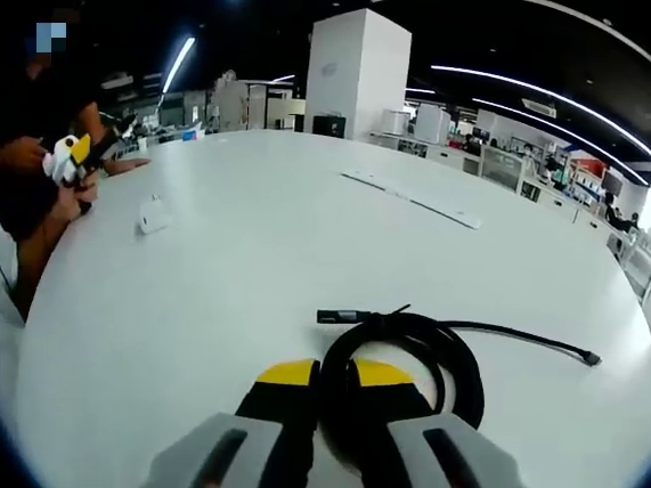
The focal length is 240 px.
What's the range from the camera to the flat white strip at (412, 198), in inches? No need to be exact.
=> It's about 16 in away.
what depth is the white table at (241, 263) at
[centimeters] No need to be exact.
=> The depth is 20 cm.
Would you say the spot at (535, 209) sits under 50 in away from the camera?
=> Yes
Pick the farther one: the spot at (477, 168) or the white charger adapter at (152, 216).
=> the spot at (477, 168)
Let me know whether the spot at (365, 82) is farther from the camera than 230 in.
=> No
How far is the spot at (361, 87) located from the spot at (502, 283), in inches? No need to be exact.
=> 120 in
